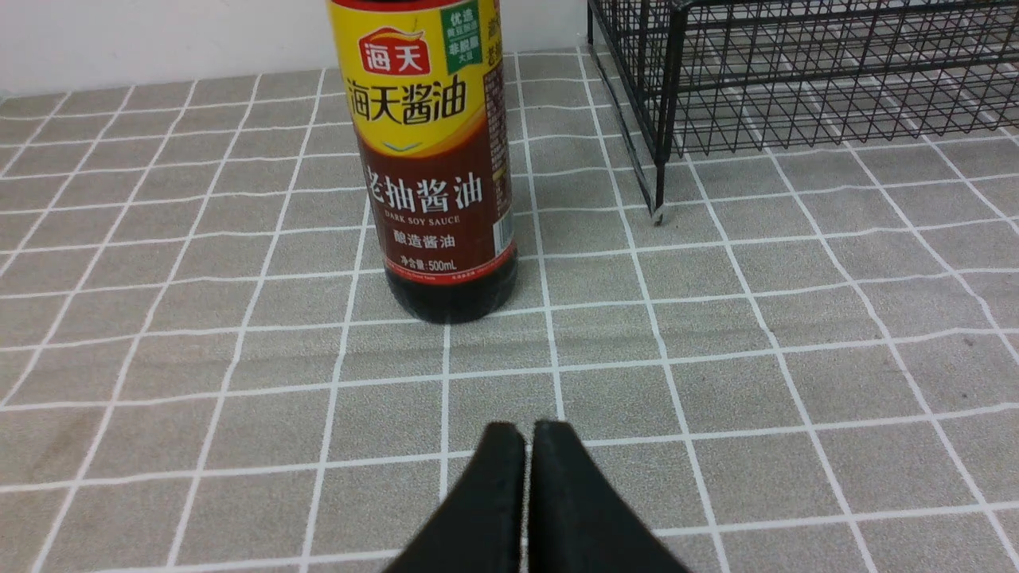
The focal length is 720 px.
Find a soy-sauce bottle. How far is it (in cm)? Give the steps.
Pixel: (435, 159)
Opposite edges: (361, 163), (507, 153)
Span in pixels = √((507 − 361)² + (163 − 153)²) = 146 px
True span ≈ 6.1 cm
Distance from the camera = focal length × true span / span in pixels = 720 × 6.1 / 146 = 30.1 cm
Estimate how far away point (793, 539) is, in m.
0.263
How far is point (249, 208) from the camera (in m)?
0.444
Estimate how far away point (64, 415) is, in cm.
32.8
